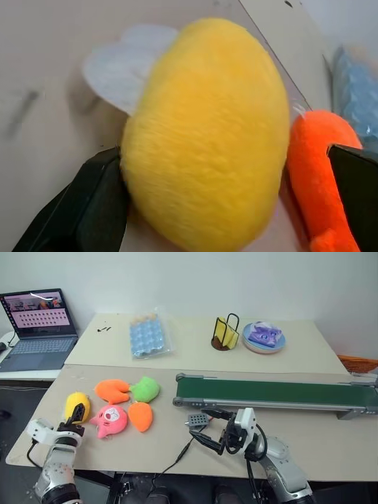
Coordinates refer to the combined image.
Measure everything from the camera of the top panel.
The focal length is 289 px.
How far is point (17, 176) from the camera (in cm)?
7.6
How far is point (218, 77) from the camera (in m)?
0.090
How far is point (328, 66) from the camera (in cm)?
43.1
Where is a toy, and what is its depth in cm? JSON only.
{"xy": [205, 135], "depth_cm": 8.2}
